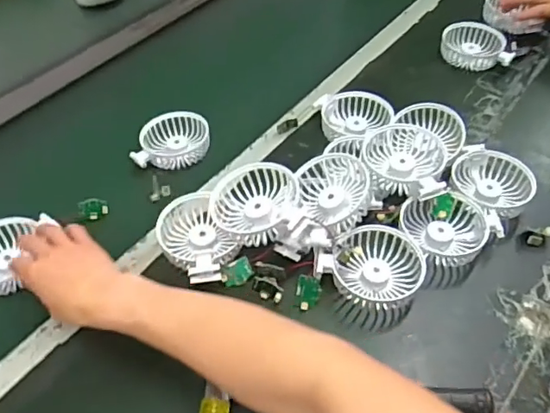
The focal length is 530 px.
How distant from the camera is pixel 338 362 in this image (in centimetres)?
31.1

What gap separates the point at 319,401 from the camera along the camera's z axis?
309 mm

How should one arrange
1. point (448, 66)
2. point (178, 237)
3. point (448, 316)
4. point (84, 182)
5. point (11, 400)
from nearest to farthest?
point (11, 400)
point (448, 316)
point (178, 237)
point (84, 182)
point (448, 66)

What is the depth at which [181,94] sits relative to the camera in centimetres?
76.8

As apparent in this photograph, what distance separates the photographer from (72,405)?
452 millimetres

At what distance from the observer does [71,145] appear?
0.71 meters

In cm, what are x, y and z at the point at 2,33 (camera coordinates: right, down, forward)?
(-55.1, -35.0, 107.5)

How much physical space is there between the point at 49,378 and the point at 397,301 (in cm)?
32.6

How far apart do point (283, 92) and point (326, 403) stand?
0.55m

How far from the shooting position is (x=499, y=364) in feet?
1.55

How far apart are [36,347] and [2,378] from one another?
0.123ft

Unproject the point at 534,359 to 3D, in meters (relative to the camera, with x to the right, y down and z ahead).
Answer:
(0.234, 0.138, 0.470)

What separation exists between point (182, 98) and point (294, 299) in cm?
38.5

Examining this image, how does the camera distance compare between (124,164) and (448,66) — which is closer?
(124,164)

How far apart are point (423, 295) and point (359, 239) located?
8.4 cm

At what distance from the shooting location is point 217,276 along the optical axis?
519mm

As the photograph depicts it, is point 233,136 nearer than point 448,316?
No

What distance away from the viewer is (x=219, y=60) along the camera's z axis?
2.789 feet

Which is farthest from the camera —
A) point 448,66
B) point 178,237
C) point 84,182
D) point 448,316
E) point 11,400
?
point 448,66

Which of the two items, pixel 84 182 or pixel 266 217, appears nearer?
pixel 266 217

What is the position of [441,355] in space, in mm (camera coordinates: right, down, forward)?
(153, 136, 479)

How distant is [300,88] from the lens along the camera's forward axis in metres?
0.78
